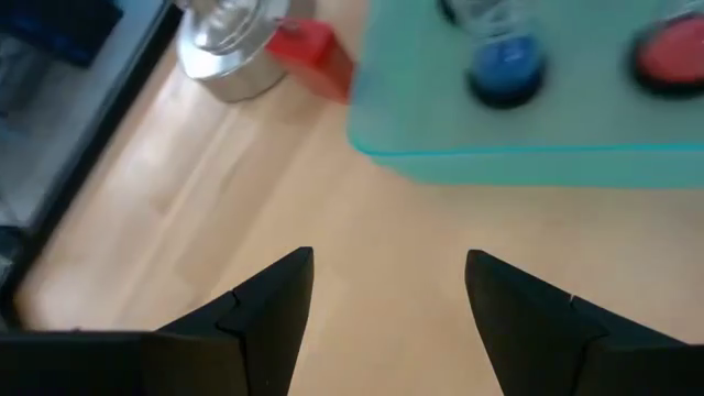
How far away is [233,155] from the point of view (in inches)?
11.89

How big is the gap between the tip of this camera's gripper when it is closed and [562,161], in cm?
9.4

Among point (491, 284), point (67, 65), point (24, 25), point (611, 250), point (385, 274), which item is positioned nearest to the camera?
point (491, 284)

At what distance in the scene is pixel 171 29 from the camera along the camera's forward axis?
387 mm

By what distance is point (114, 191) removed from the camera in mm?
359

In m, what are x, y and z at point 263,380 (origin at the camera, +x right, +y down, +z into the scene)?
(-0.017, 0.034, 0.067)

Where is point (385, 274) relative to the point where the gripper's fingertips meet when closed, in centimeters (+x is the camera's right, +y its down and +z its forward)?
(0.8, 2.6, 11.0)

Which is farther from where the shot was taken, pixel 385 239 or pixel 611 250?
pixel 385 239

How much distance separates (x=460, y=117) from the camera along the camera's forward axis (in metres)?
0.23

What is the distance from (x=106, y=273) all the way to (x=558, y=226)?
374 mm

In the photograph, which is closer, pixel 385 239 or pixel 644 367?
pixel 644 367

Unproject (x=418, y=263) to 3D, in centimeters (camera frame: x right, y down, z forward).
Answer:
(3.8, 3.7, 21.2)

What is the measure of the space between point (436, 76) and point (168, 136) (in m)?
0.26

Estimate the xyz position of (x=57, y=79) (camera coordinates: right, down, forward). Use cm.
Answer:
(-203.7, -83.6, 241.2)

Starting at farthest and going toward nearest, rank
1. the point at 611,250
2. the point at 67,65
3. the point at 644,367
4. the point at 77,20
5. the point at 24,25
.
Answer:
the point at 67,65
the point at 77,20
the point at 24,25
the point at 611,250
the point at 644,367

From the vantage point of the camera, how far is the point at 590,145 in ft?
0.62

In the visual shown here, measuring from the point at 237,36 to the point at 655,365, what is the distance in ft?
1.02

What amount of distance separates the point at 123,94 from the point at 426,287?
1.260ft

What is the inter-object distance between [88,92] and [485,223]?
2730mm

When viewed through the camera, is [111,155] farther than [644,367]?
Yes

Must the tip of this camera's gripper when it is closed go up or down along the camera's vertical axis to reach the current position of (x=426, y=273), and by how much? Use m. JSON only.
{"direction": "down", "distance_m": 0.023}

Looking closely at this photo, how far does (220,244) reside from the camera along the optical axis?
0.923 ft

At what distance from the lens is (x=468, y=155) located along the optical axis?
0.15m

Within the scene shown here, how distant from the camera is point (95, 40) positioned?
225.9 cm

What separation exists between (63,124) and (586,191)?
2.87 metres

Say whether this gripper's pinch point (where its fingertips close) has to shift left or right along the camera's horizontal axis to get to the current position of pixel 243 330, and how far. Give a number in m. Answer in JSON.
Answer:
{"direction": "left", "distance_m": 0.029}

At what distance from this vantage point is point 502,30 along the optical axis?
224 millimetres
